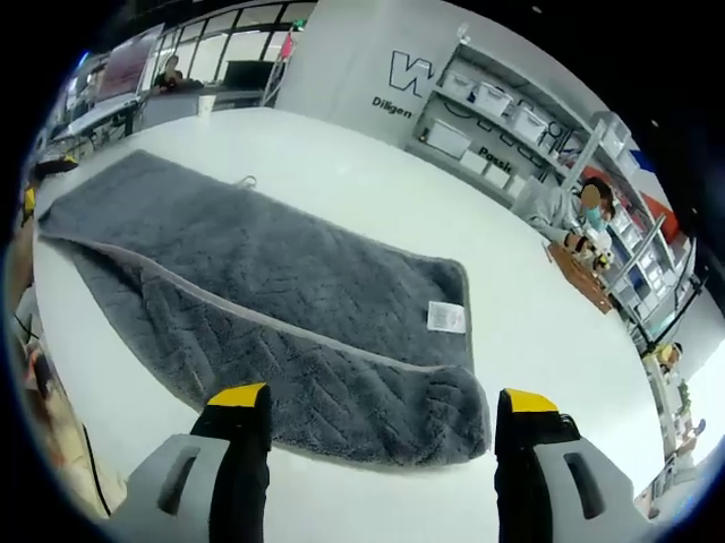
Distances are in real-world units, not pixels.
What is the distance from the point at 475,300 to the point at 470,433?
20.8cm

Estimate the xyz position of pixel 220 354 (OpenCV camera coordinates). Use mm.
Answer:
(-109, 53, 138)

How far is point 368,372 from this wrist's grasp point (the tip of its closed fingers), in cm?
5.4

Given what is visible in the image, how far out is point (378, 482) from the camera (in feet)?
0.389

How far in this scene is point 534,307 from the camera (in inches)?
14.97

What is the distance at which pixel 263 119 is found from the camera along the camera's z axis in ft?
2.276

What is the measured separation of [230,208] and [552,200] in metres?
1.483

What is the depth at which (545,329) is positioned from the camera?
0.340m

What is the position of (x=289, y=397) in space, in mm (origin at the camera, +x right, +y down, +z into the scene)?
(-57, 79, 140)

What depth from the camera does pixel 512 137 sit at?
1.967m

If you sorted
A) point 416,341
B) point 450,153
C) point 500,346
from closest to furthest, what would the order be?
1. point 416,341
2. point 500,346
3. point 450,153

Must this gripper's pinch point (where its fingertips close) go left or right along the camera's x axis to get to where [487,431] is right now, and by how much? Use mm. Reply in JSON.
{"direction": "right", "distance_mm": 72}

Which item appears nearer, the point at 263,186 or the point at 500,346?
the point at 500,346

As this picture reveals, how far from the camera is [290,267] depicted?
224 mm

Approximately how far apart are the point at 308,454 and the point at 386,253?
23.7cm

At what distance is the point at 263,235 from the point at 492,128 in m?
2.746

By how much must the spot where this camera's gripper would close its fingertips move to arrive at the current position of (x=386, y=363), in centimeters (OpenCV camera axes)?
(-0.1, 1.4, 6.1)

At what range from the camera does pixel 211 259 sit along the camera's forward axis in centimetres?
19.3

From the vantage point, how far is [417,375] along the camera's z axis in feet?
0.625

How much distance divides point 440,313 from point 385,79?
2796 millimetres

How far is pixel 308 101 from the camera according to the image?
2126 mm

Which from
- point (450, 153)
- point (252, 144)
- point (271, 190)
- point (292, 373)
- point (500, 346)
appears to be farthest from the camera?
point (450, 153)

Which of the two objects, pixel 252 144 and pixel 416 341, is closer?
pixel 416 341

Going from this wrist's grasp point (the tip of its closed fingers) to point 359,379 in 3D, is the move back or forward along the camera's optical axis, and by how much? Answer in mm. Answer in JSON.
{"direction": "forward", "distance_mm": 42}

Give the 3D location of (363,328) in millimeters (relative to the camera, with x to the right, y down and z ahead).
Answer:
(-10, 43, 206)

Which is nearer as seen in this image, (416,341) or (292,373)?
(292,373)

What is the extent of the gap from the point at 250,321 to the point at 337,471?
0.415 feet
